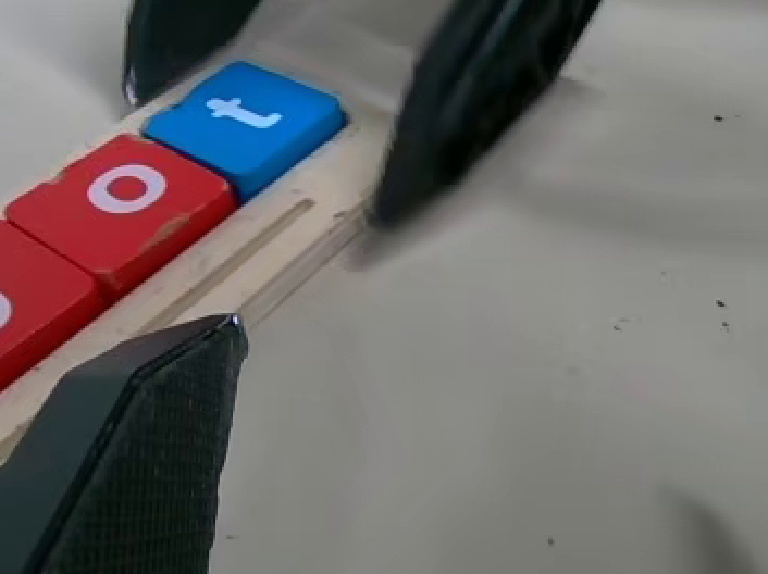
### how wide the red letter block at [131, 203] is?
1.2 inches

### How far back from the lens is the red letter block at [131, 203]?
6.3 inches

